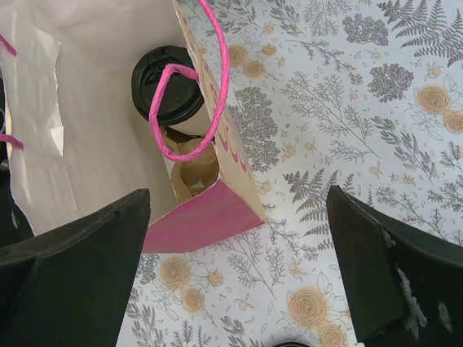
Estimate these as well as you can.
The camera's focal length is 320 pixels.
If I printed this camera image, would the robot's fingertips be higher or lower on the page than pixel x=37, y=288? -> Higher.
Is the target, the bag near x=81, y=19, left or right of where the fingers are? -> Left.
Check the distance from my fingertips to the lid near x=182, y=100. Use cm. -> 20.1 centimetres.
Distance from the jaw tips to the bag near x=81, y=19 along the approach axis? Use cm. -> 19.8 centimetres.
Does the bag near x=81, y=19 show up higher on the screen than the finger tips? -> Yes.
